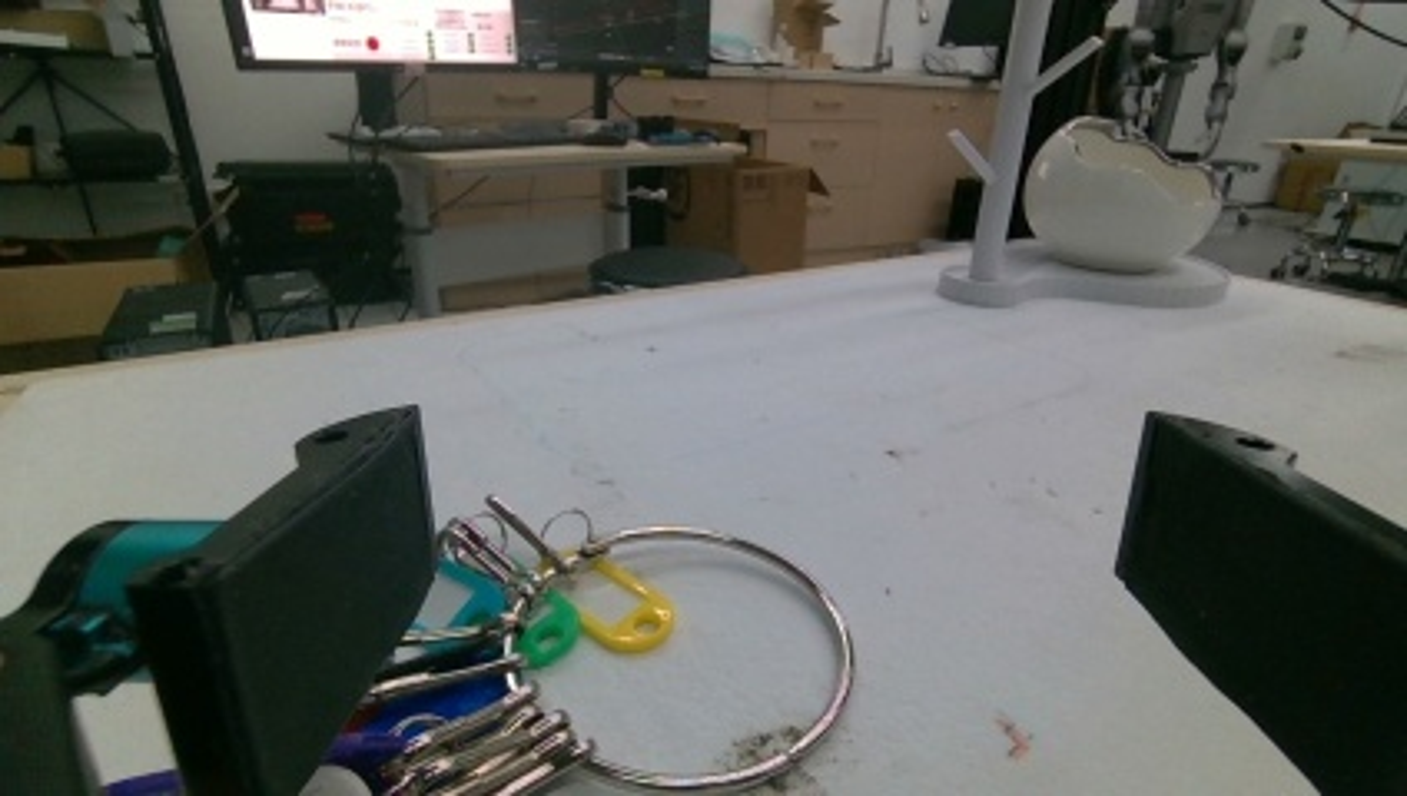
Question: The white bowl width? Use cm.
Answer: 12.5

